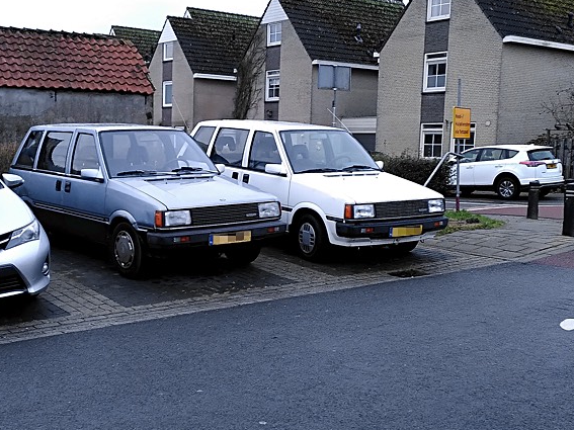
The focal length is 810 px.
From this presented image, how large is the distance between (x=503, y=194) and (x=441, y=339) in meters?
18.1

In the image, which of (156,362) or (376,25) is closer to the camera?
(156,362)

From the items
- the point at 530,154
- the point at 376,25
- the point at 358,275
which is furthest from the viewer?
the point at 376,25

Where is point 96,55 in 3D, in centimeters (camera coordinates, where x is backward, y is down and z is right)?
(-1756, -355, -421)

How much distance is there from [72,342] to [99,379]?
1.07 meters

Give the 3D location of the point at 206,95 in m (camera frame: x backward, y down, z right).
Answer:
(-43.39, -6.47, -4.39)

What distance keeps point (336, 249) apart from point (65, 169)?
3.67m

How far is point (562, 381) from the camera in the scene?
578 cm

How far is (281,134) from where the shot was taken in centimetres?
1117

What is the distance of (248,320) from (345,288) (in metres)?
1.83

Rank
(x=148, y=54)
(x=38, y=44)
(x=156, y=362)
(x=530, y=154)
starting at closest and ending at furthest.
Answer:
(x=156, y=362), (x=38, y=44), (x=530, y=154), (x=148, y=54)

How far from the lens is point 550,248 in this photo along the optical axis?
12.1m

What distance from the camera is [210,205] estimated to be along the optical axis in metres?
8.80

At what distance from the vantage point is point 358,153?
11469 mm

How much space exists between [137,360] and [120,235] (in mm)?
3220

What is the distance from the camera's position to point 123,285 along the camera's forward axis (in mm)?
8749

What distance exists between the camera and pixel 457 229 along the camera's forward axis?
13.9m

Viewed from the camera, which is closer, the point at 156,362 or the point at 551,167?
the point at 156,362

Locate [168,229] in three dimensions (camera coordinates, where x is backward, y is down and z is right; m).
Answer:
(-8.53, 0.15, -1.27)

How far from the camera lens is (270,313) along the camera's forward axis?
7.76 meters

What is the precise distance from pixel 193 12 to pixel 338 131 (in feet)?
121

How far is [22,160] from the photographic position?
11.2 meters

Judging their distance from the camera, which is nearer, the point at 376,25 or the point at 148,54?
the point at 376,25
